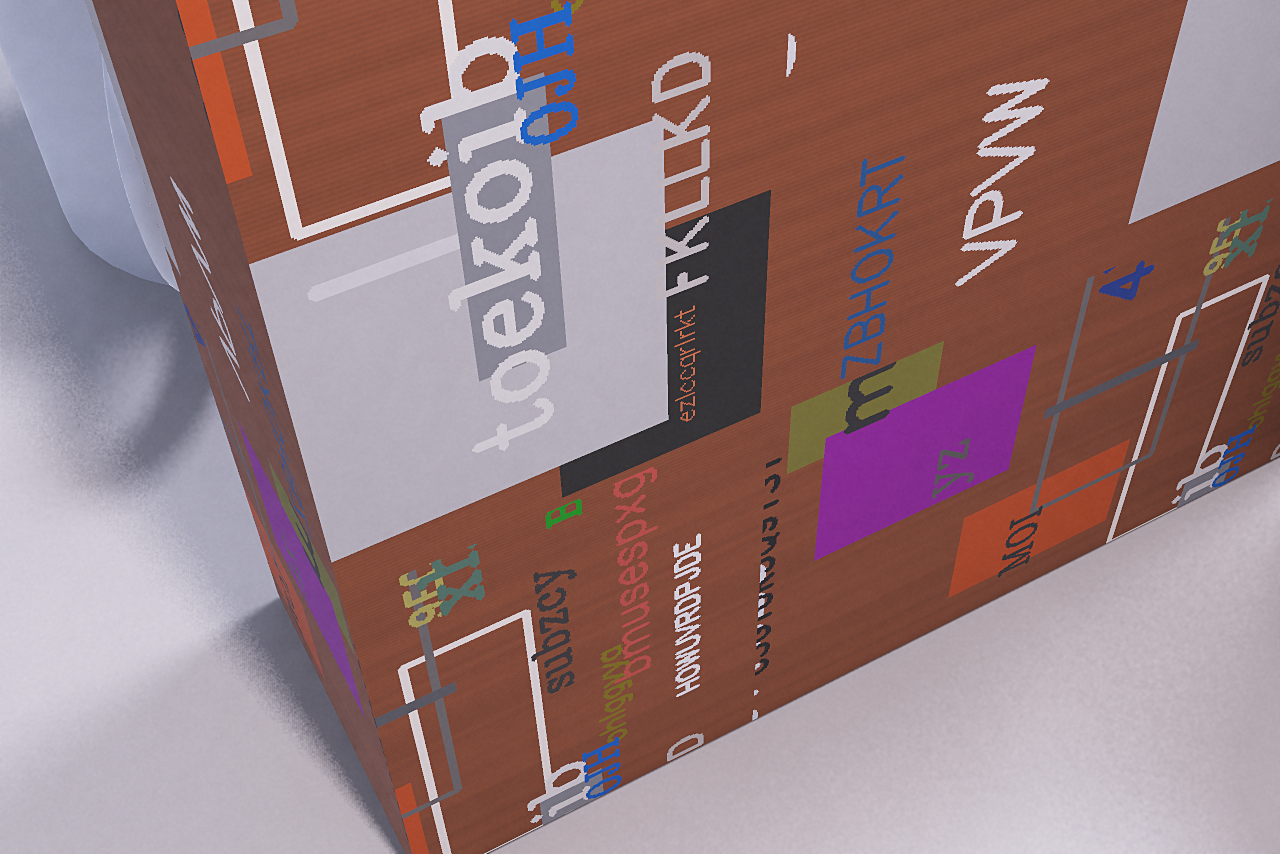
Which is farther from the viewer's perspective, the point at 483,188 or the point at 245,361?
the point at 245,361

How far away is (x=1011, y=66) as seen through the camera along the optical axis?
15.6cm

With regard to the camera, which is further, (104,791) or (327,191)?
(104,791)

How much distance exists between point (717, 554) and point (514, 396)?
0.05 metres

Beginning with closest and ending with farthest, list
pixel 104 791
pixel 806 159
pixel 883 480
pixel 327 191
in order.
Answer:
pixel 327 191, pixel 806 159, pixel 883 480, pixel 104 791

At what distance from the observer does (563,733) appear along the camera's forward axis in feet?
0.65

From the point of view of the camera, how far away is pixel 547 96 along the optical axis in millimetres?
130

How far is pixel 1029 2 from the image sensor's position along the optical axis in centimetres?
15.2

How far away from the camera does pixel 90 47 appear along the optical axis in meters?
0.25

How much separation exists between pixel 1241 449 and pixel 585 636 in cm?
11.6

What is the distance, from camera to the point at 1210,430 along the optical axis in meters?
0.23

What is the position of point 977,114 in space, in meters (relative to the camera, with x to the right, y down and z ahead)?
(0.034, -0.031, 0.159)

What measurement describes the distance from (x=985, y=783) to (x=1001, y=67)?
103 millimetres

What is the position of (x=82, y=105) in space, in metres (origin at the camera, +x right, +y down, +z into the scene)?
(-0.091, -0.053, 0.260)

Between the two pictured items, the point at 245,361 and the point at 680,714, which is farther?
the point at 680,714

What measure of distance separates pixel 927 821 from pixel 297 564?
3.55 inches

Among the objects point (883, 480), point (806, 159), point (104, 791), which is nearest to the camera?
point (806, 159)

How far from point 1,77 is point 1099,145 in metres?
0.25

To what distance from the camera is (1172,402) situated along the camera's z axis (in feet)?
0.73

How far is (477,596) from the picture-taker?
17.1 centimetres

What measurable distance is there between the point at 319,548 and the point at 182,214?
3.6 cm

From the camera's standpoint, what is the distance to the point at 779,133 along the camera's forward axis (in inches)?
5.76

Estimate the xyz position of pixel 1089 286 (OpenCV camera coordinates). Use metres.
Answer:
(0.054, -0.017, 0.190)
